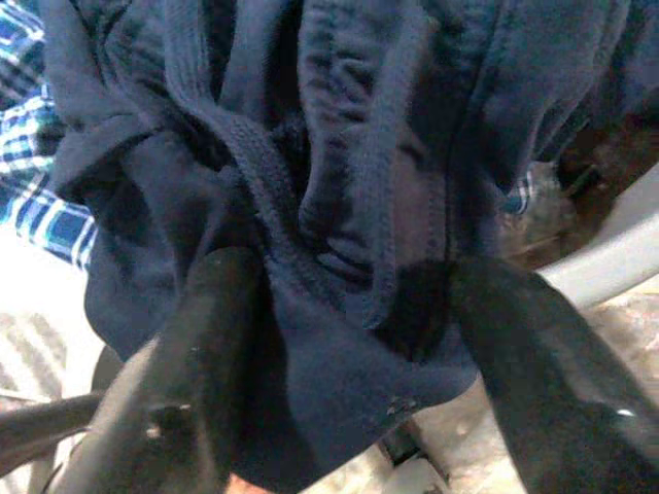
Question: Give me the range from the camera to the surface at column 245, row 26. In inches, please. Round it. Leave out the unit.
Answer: 4

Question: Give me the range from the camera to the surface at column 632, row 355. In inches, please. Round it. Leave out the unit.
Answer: 26

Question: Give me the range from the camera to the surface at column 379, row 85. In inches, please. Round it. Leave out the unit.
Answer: 4

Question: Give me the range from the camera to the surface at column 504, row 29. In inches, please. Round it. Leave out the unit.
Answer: 4

